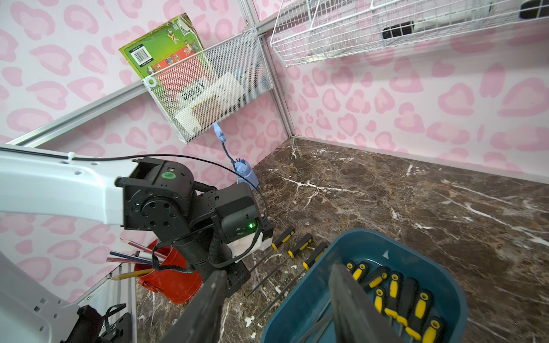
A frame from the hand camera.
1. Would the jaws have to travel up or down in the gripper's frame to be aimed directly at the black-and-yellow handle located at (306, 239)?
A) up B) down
B
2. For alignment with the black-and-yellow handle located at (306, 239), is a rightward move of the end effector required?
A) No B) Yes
B
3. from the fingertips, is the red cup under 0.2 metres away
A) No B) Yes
A
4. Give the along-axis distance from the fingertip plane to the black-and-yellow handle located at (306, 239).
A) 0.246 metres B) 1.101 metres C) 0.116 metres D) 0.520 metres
A
